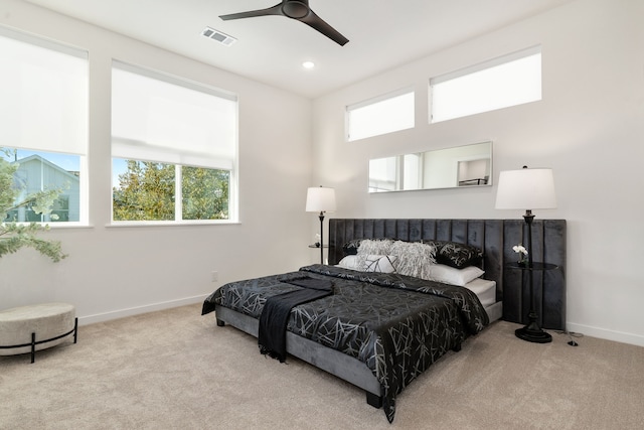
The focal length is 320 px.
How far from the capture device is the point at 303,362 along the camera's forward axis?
8.28ft

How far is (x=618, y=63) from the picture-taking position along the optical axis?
2.88m

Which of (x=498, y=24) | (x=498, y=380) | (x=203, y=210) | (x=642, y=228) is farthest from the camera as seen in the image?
(x=203, y=210)

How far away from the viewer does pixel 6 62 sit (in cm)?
302

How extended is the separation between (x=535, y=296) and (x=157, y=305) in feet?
14.0

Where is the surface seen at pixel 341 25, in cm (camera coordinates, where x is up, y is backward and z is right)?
(208, -347, 22)

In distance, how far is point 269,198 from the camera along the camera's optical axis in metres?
5.09

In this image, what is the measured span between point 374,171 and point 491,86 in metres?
1.79

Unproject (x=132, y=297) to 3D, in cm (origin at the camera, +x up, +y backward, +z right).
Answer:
(-97, -371, -223)

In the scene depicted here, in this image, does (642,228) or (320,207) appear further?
(320,207)

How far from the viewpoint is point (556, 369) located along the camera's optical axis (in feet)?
7.79

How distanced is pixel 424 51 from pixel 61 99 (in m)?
4.17

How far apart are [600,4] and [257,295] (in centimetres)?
418

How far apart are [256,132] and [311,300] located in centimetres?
318

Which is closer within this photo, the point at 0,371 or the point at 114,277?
the point at 0,371

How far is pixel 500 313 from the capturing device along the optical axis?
3398mm

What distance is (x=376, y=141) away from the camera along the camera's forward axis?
4711 millimetres

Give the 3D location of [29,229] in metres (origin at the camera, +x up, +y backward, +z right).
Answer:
(-0.12, -2.73, -2.52)

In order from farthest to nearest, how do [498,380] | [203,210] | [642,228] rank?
[203,210]
[642,228]
[498,380]

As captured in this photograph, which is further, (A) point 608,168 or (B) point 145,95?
(B) point 145,95

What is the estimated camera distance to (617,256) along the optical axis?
2887 millimetres

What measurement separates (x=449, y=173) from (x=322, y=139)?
2.38 metres

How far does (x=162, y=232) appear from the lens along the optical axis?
3.96 m
